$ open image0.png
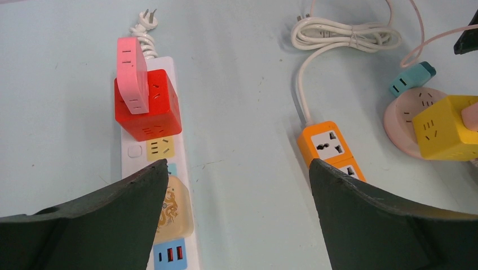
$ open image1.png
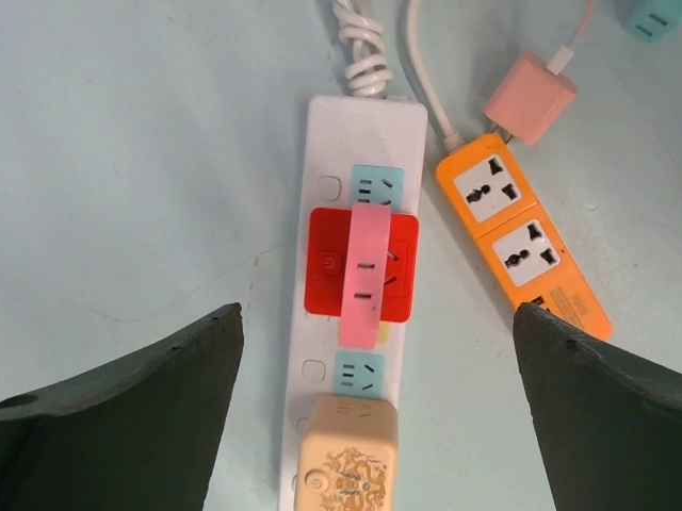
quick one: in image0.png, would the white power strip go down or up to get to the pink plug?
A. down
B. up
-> B.
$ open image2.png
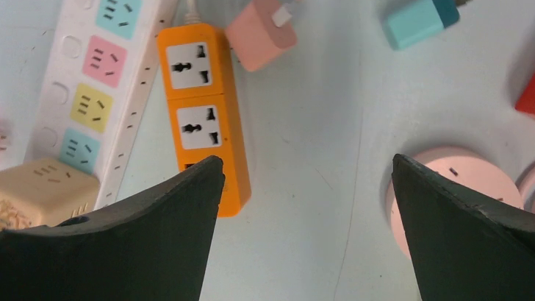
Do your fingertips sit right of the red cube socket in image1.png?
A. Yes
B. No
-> A.
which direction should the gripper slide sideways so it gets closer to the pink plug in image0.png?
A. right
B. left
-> B.
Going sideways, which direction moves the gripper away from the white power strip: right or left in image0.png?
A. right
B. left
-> A.
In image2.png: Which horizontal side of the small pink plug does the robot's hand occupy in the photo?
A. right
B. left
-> A.
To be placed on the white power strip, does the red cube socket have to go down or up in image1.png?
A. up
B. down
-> A.
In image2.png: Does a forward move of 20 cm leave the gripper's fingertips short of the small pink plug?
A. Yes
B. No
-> B.
